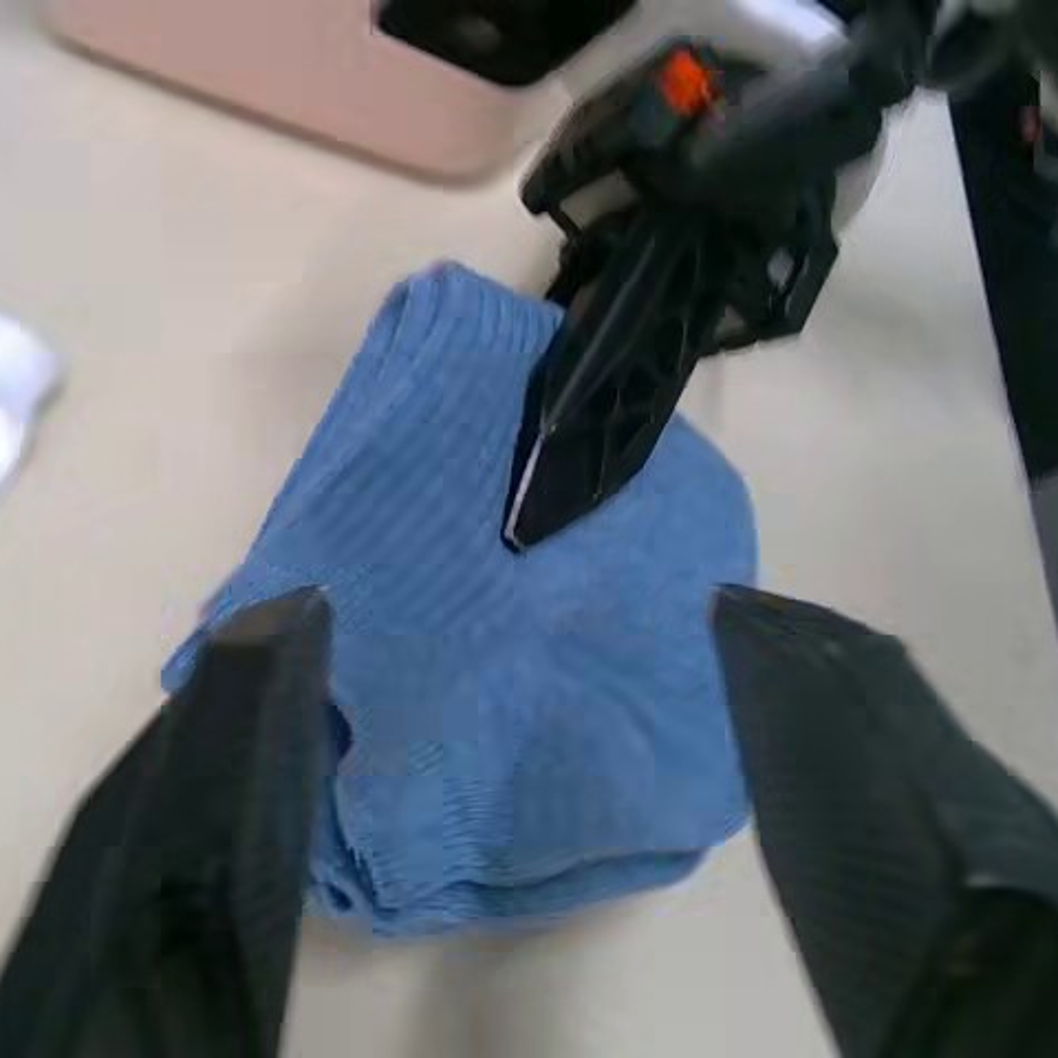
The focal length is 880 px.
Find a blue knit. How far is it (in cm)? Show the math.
Location: (534, 761)
Edges: (380, 313), (608, 899)
Size in the image = sqrt((608 - 380)**2 + (899 - 313)**2) = 629 px
True size ~ 10.2 cm
Depth = focal length * true size / size in the image = 880 * 10.2 / 629 = 14.3 cm
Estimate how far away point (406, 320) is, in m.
0.145
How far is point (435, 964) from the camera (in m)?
0.140
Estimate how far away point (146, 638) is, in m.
0.177
